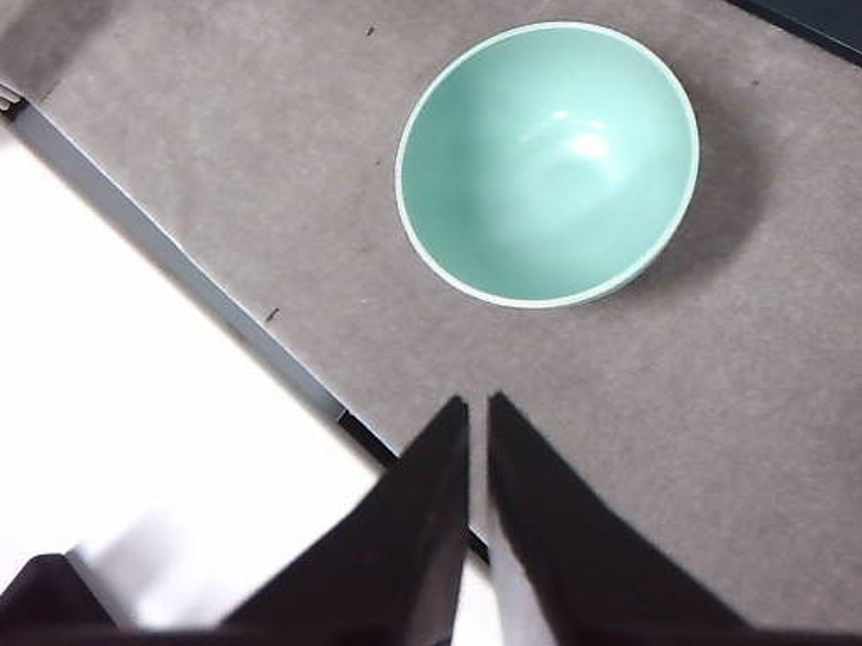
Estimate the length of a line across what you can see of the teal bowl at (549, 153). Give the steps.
Actual span: about 12.0 cm
Opposite edges: (438, 274), (656, 56)
Span in pixels = sqrt((656 - 438)^2 + (274 - 56)^2) = 308 px
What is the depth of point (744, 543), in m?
0.286
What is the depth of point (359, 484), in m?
0.335
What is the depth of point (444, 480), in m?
0.092
